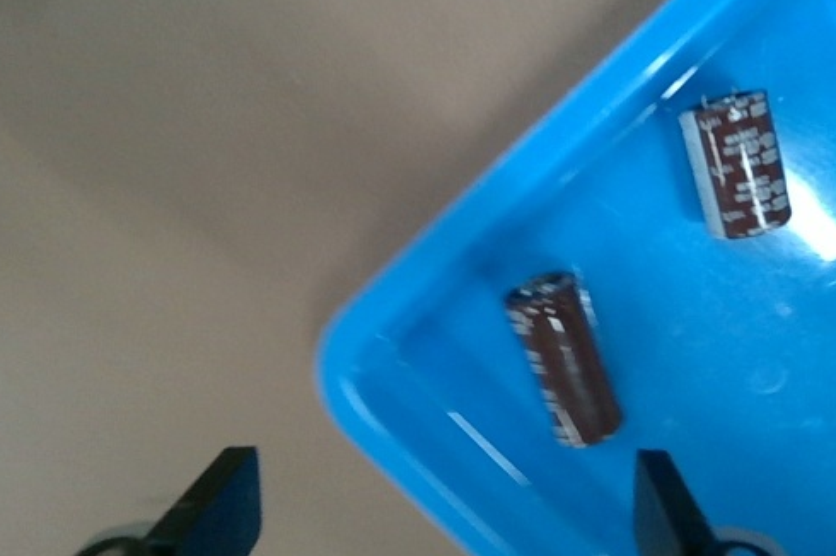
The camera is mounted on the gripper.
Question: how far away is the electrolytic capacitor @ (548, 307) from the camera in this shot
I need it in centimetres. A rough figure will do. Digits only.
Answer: 24

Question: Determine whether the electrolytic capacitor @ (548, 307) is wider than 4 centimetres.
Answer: no

